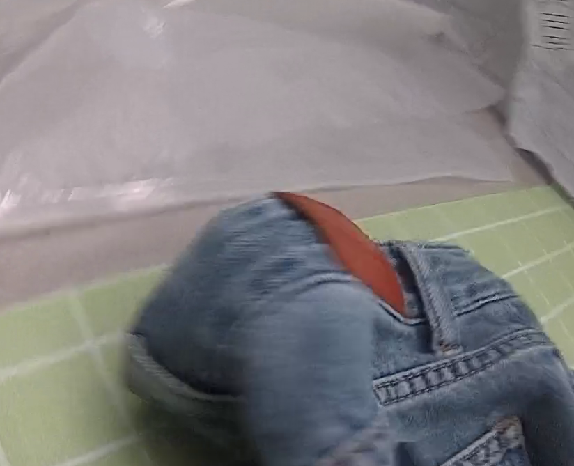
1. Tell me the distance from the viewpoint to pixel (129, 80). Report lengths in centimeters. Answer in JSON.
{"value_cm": 28.7}
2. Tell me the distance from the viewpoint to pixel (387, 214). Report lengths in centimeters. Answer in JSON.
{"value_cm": 31.7}
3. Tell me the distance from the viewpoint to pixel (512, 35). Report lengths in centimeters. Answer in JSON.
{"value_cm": 49.0}
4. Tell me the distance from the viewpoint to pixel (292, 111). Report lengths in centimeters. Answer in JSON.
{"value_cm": 34.1}
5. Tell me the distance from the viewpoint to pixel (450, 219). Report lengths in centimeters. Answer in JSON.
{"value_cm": 34.6}
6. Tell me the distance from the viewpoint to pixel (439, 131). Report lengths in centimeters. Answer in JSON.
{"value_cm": 42.0}
